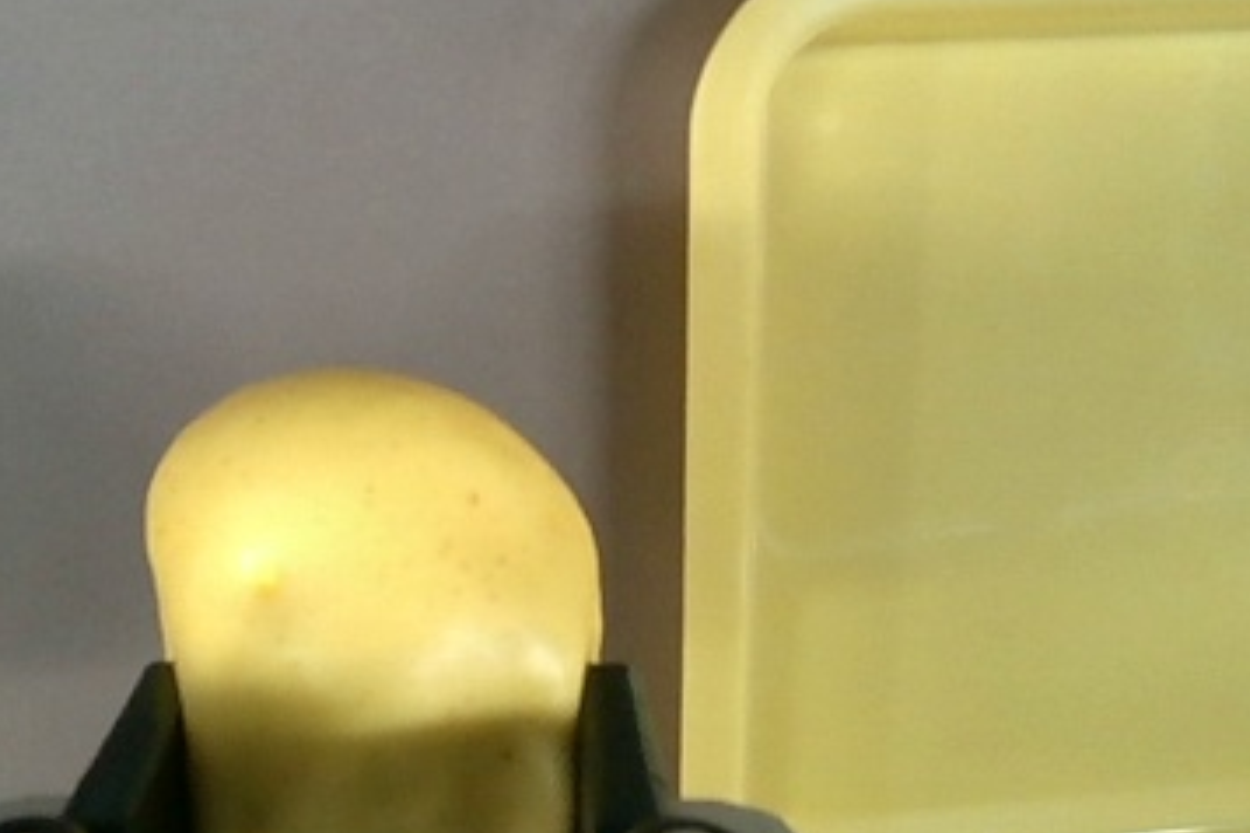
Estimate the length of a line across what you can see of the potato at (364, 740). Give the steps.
True size ≈ 3.9 cm
Edge pixels: (187, 740), (572, 740)
Size in the image = 572 − 187 = 385 px
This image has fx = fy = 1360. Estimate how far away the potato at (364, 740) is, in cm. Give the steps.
Depth = focal length × true size ÷ size in the image = 1360 × 3.9 ÷ 385 = 13.8 cm
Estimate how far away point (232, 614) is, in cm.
13.0
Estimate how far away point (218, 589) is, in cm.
13.2
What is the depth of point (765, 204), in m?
0.295
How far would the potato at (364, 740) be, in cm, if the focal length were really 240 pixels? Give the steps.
Depth = focal length × true size ÷ size in the image = 240 × 3.9 ÷ 385 = 2.4 cm
